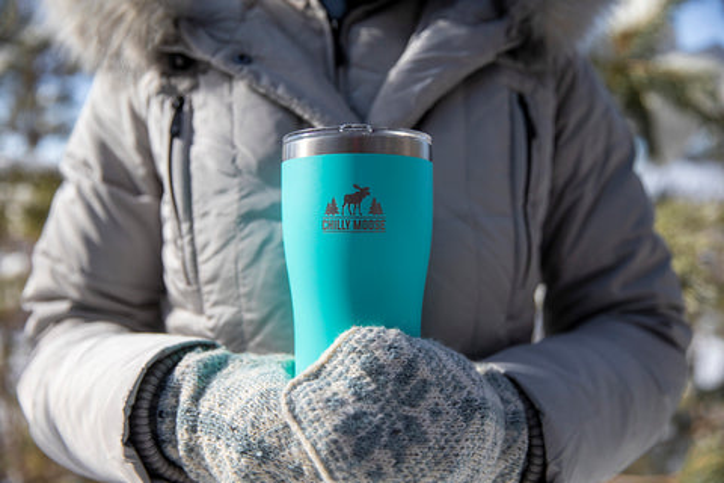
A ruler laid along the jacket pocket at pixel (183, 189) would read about 16.1 centimetres.
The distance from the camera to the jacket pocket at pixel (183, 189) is 65.4 centimetres.
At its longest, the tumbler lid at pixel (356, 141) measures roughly 8.8 centimetres.
